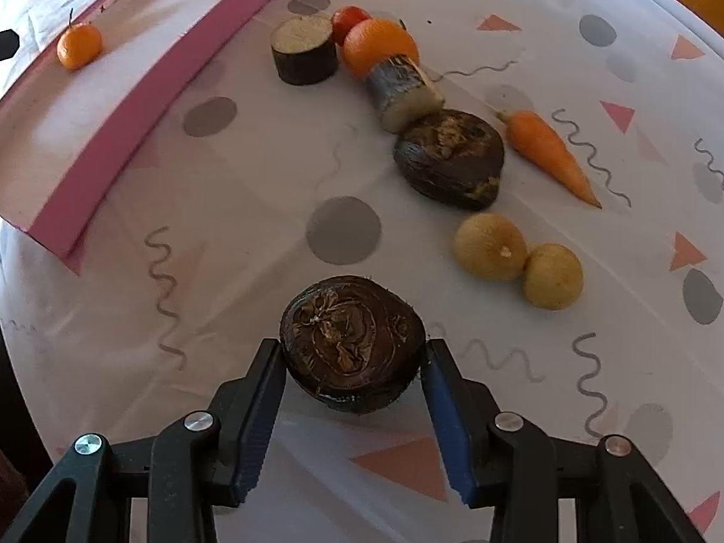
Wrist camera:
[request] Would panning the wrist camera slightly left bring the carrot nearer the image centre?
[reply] no
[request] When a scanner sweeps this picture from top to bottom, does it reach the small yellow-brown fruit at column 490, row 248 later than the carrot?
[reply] yes
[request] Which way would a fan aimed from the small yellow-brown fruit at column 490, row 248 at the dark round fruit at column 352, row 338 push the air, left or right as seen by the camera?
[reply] left
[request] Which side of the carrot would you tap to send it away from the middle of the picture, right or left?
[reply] left
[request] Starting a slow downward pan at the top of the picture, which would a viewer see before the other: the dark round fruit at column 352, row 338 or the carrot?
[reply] the carrot
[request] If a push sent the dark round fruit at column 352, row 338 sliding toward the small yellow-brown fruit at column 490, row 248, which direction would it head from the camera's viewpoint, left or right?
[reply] right
